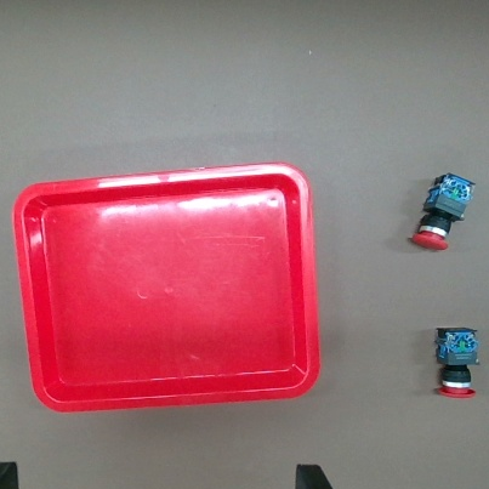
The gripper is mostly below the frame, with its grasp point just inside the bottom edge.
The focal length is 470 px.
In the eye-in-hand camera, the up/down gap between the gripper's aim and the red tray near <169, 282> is forty-five millimetres up.
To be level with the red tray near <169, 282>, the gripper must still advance three hundred ninety-two millimetres.
